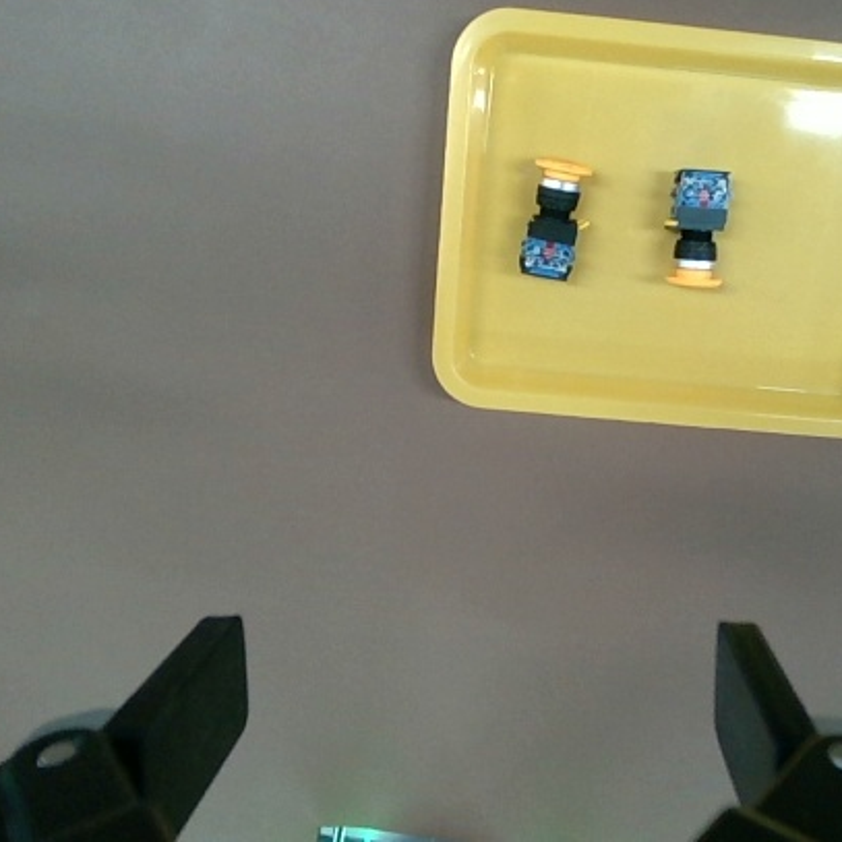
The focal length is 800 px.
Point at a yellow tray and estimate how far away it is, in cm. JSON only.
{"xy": [832, 133], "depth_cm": 55.1}
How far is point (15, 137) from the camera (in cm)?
54.2
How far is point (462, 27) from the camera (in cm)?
53.2
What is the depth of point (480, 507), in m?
0.607
